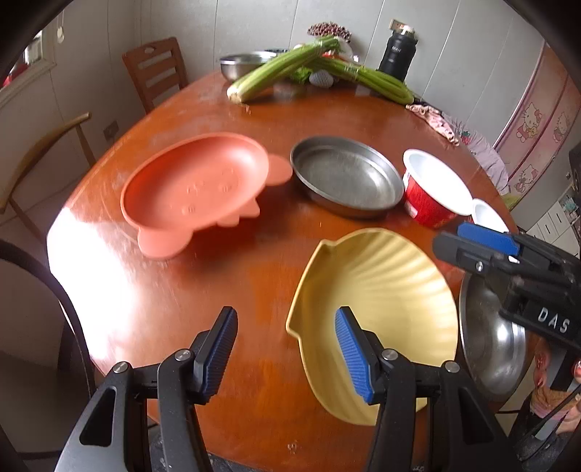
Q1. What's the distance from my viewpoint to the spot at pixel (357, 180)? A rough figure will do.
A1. roughly 252 mm

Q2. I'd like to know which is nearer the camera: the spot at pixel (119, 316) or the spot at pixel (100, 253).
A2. the spot at pixel (119, 316)

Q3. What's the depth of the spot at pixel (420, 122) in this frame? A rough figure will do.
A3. roughly 465 mm

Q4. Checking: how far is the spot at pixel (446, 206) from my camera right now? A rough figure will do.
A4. roughly 179 mm

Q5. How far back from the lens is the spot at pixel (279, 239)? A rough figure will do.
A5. roughly 193 mm

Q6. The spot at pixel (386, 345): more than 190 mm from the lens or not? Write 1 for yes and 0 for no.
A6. 0

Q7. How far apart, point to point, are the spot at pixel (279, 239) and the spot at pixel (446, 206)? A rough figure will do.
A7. roughly 169 mm

